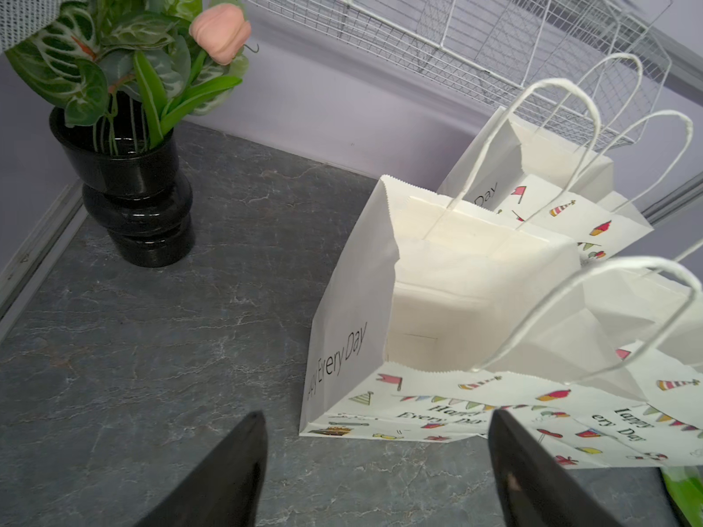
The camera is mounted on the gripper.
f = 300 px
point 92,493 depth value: 29.7 cm.
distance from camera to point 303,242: 51.0 cm.
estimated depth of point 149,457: 32.0 cm.
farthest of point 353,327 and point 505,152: Point 505,152.
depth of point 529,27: 43.8 cm.
